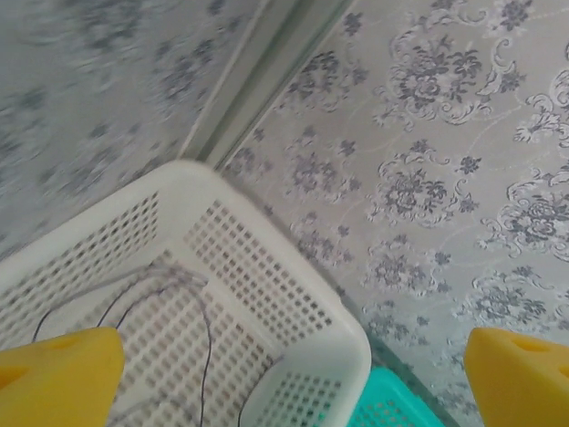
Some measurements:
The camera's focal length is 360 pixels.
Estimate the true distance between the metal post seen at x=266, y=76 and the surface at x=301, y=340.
Straight line: 25.3 centimetres.
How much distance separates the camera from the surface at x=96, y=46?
Estimated at 13.2 centimetres.
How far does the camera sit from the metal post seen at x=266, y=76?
The depth is 25.0 centimetres.
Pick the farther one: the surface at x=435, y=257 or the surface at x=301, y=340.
I'd go with the surface at x=301, y=340.
